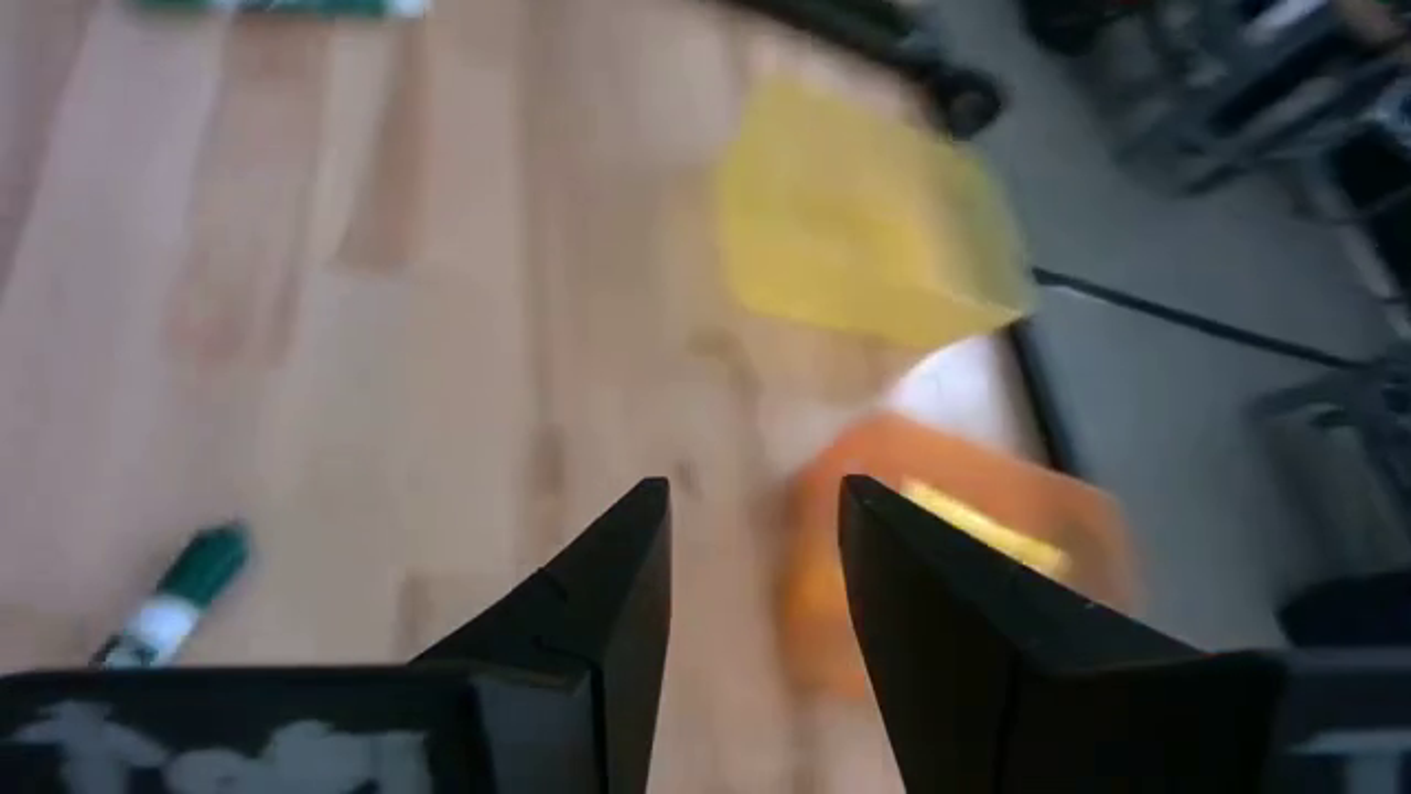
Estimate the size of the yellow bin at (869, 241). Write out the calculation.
Real size ≈ 20.4 cm
Edges: (717, 173), (1030, 292)
Apparent size = √((1030 − 717)² + (292 − 173)²) = 335 px
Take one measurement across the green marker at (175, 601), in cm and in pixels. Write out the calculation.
Real size ≈ 1.7 cm
Edges: (156, 585), (197, 619)
Apparent size = √((197 − 156)² + (619 − 585)²) = 53 px
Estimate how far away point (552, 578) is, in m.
0.074
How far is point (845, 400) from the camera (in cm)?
41.8
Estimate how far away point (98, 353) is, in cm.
24.8
